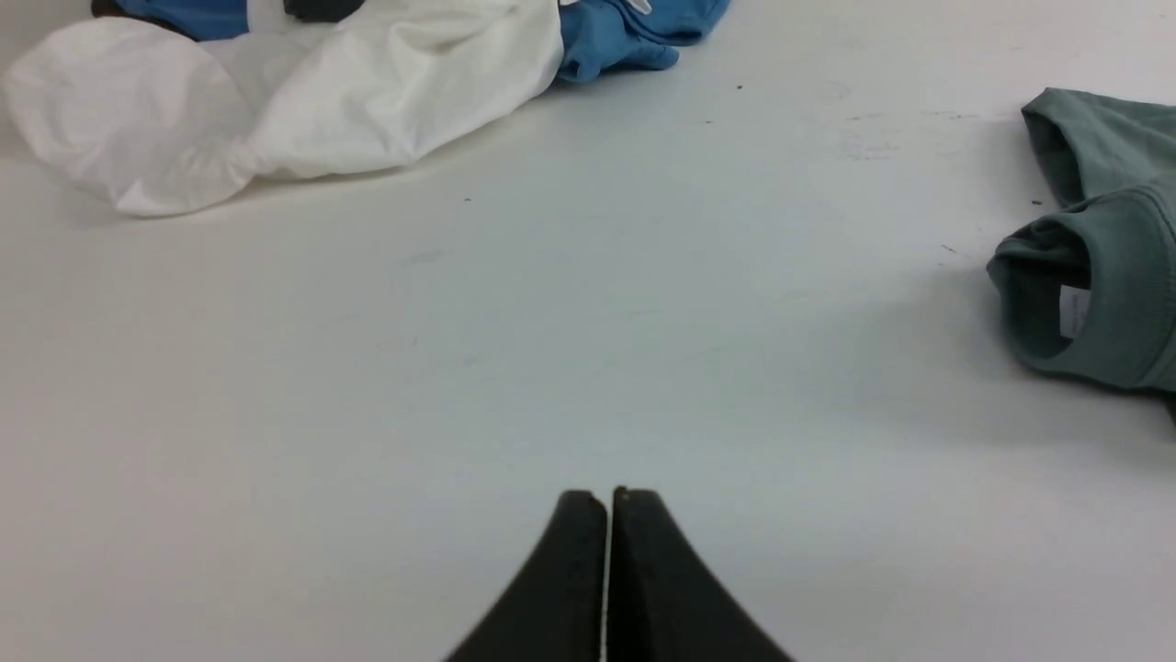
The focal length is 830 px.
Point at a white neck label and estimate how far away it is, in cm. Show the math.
Pixel: (1074, 311)
Endpoints: (1066, 337), (1076, 288)
Span in pixels = sqrt((1076 - 1066)^2 + (337 - 288)^2) = 50 px
Real span: about 1.7 cm
Distance from the camera = focal length * real span / span in pixels = 830 * 1.7 / 50 = 28.2 cm
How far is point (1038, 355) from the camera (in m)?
0.292
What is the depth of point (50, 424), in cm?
29.4
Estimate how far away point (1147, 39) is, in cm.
52.2
